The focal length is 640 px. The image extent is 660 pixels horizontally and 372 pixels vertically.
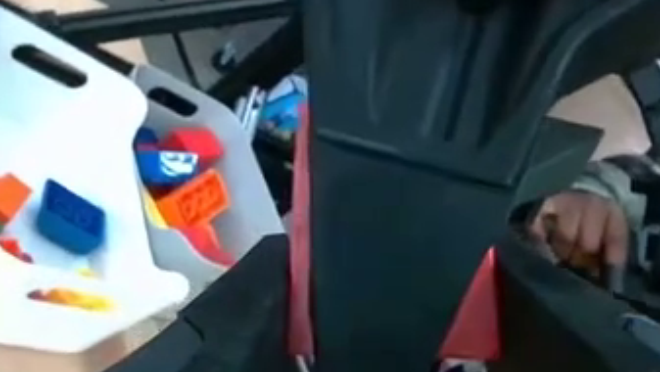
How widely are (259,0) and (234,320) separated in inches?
19.73

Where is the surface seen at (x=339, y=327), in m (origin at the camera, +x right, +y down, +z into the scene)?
(0.001, 0.018, 0.082)

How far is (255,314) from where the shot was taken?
76mm

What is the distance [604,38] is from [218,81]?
57.1 cm

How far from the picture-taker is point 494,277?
91 millimetres

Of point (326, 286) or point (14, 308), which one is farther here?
point (14, 308)

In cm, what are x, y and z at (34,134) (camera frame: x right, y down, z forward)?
(-22.5, -4.0, 47.7)

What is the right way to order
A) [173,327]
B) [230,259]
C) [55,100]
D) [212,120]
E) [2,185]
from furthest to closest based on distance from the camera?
1. [212,120]
2. [230,259]
3. [55,100]
4. [2,185]
5. [173,327]

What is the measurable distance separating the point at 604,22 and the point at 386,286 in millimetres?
45

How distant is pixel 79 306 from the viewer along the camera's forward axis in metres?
0.352

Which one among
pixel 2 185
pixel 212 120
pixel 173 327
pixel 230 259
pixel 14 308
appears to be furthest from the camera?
pixel 212 120

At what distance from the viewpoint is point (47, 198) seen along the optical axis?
0.421 m

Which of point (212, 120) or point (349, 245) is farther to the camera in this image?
point (212, 120)

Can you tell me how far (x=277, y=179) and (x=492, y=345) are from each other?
73.6 centimetres

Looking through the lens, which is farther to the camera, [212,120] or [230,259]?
[212,120]

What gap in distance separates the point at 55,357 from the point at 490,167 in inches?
14.79

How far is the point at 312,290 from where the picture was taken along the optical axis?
0.084 metres

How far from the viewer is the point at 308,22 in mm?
88

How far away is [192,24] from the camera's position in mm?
526

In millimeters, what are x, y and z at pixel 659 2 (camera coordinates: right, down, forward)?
(45, -25, 86)

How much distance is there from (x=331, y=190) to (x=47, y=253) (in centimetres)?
38.8

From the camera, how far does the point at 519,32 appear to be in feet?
0.276

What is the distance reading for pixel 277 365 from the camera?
0.082 meters
